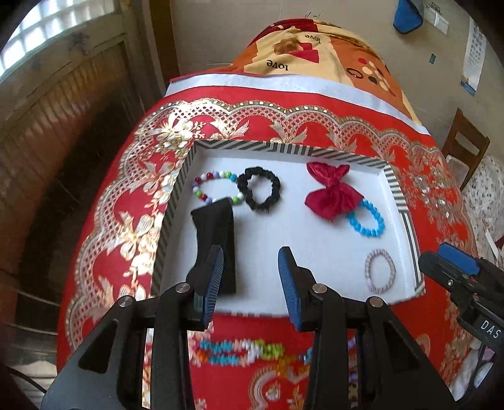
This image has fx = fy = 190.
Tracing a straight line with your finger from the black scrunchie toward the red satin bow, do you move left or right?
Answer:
Right.
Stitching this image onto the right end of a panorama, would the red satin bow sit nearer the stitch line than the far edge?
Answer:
No.
